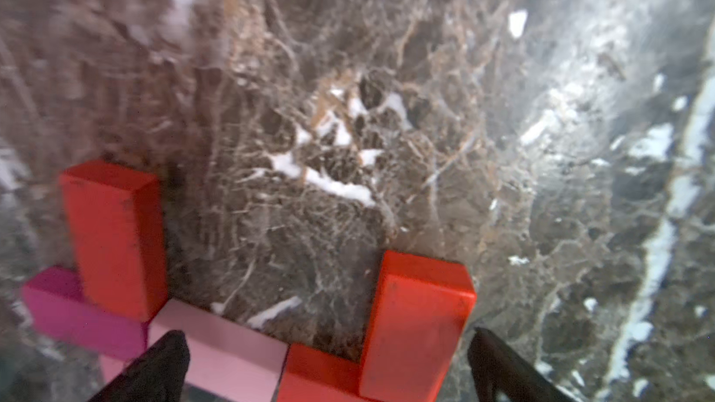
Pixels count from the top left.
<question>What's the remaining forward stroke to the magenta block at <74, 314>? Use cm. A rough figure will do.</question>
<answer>around 3 cm</answer>
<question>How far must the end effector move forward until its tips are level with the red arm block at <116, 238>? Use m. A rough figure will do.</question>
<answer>around 0.03 m</answer>
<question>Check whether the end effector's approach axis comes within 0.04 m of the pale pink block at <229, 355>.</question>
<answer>no</answer>
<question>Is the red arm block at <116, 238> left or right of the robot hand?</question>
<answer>left</answer>
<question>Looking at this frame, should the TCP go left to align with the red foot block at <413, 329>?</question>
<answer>no</answer>
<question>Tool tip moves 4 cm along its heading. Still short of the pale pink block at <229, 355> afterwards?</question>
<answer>no</answer>
